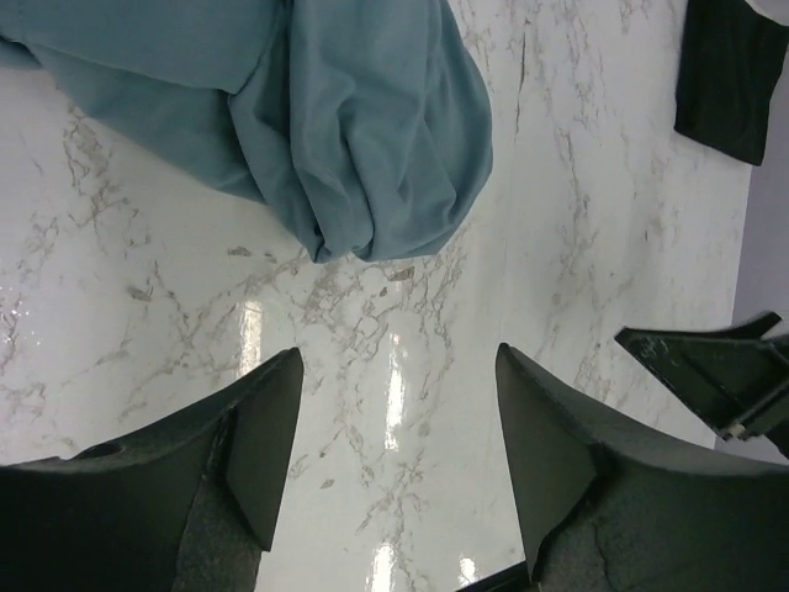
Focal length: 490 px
end effector to the cloth near column 338, row 111 axial:
0.193 metres
